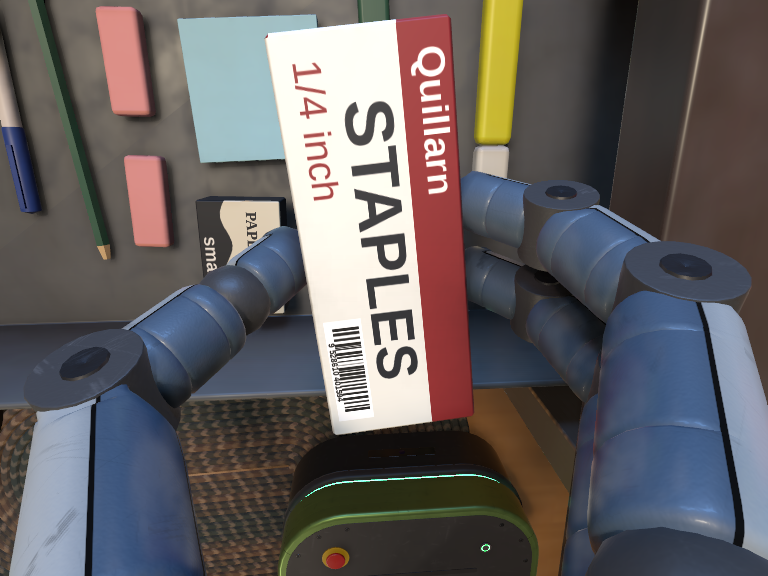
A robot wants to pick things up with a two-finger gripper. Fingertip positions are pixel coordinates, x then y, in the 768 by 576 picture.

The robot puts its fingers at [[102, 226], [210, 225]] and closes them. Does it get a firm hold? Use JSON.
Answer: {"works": false, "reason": "blocked"}

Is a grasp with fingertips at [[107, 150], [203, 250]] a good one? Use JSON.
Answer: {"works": false, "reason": "slips"}

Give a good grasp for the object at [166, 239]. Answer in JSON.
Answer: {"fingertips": [[117, 200], [189, 201]]}

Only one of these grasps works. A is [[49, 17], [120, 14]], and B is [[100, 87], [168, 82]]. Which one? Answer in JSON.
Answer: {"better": "B", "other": "finger_hits_object"}

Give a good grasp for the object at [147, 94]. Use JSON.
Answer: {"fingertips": [[92, 63], [170, 64]]}

